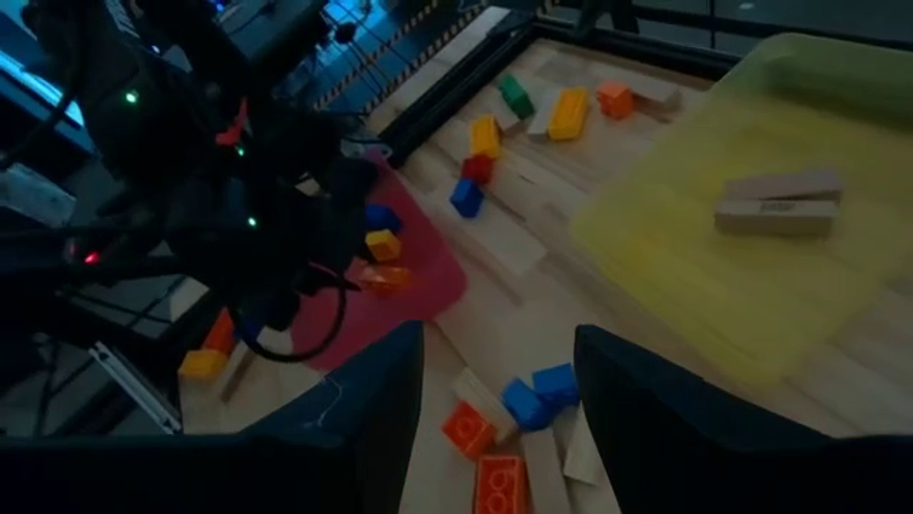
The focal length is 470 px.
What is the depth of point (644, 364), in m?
0.081
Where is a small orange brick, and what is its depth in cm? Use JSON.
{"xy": [471, 433], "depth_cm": 35.8}
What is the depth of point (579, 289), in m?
0.425
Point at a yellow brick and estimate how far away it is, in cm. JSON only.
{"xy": [385, 247], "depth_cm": 55.1}
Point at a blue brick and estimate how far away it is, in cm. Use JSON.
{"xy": [552, 379], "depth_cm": 35.5}
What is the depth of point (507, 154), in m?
0.578
